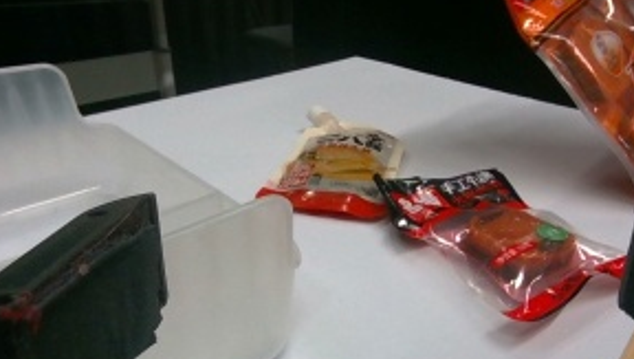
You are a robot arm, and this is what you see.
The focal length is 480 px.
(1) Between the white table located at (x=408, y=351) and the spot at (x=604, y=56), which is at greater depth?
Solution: The spot at (x=604, y=56).
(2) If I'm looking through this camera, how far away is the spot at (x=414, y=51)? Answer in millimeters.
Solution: About 1411 mm.
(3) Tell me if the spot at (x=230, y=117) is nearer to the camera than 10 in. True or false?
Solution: False.
